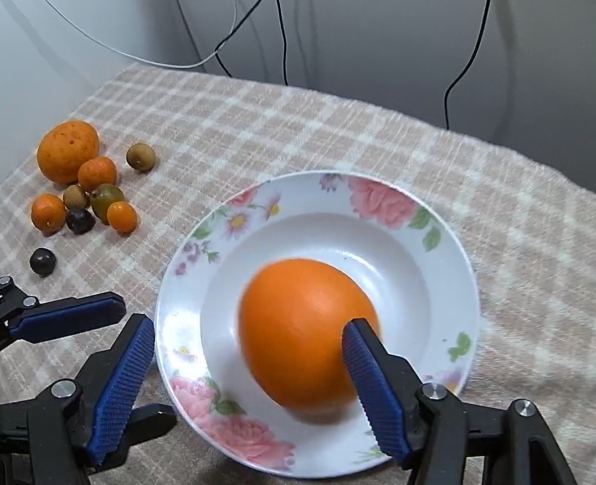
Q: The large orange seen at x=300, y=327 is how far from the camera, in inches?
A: 5.2 inches, roughly.
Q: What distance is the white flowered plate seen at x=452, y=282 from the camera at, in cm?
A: Looks like 17.6 centimetres.
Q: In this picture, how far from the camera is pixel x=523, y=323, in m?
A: 0.181 metres from the camera.
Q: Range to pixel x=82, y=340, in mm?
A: That's 207 millimetres.
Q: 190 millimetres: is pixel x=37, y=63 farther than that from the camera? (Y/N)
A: Y
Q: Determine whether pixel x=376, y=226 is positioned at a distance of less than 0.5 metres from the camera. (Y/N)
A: Y
